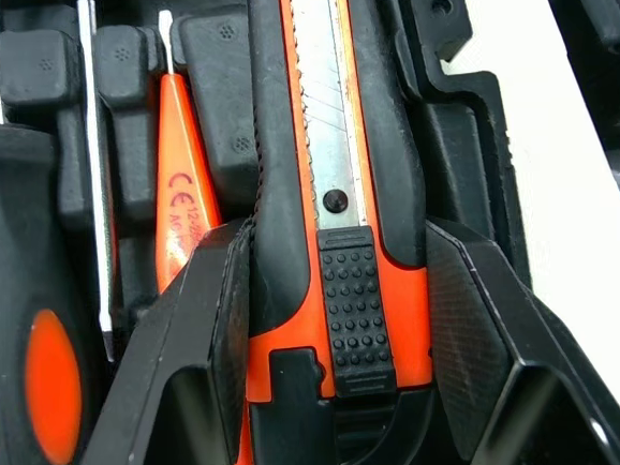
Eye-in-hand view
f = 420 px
From where the picture was taken, the utility knife at x=336, y=182 is about 8.6 centimeters away.
As for the surface at x=153, y=25 and the screwdriver at x=16, y=289, the farther away is the surface at x=153, y=25.
Straight-line distance, the screwdriver at x=16, y=289 to the utility knife at x=336, y=182: 7.3 centimeters.
When the surface at x=452, y=10 and the surface at x=525, y=297 are compared by camera distance, the farther is the surface at x=452, y=10.
From the viewpoint of this photo, the surface at x=1, y=135 is 9.8 centimeters away.
The camera's distance to the surface at x=119, y=326 comes out to 9.9 centimeters.
